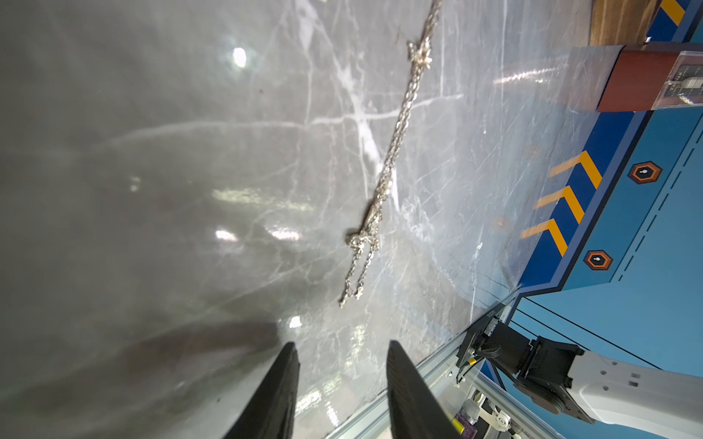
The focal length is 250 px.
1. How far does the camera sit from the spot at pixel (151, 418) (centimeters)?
roughly 7.1 centimeters
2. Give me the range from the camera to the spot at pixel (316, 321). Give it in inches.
roughly 4.2 inches
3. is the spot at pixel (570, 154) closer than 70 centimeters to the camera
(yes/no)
yes
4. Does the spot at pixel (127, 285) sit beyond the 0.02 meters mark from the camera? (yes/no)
yes
